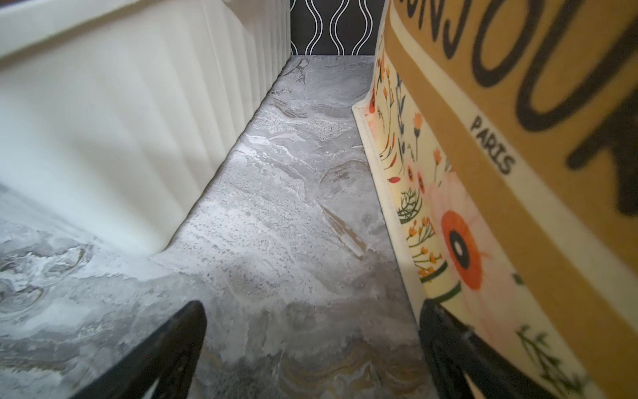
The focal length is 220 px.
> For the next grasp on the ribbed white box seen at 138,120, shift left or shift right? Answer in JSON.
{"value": "left"}
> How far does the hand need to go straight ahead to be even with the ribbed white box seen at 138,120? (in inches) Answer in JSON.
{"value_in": 2.0}
